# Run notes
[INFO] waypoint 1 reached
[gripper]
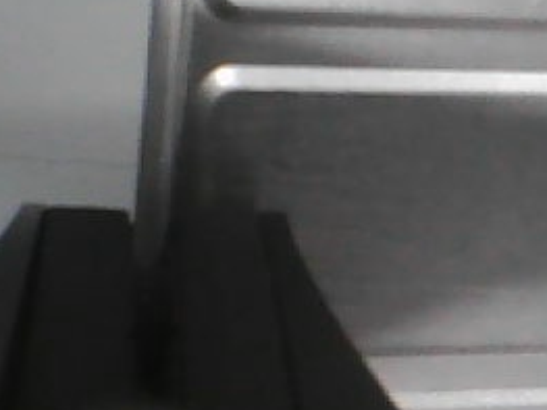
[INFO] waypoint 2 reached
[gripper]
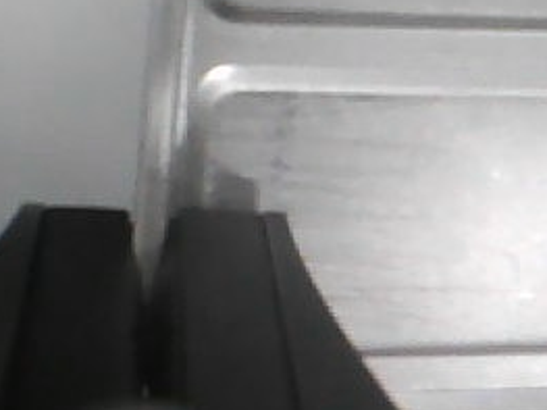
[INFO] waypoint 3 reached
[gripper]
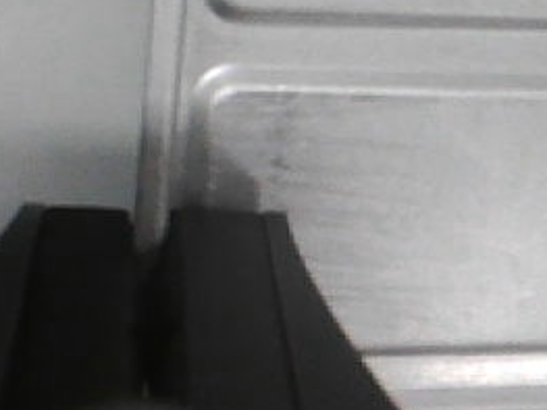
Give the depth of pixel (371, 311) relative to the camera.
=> 151 mm.
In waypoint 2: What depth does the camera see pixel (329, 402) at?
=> 83 mm.
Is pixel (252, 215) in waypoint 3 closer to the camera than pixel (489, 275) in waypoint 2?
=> Yes.
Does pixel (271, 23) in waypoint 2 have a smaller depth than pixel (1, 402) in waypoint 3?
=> No.
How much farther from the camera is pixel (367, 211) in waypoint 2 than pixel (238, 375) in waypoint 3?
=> 57 mm.
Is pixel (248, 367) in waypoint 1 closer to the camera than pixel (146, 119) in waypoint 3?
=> Yes.
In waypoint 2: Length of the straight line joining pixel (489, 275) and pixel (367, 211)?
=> 21 mm.
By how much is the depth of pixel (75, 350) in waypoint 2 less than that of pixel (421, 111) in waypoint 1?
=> 45 mm.
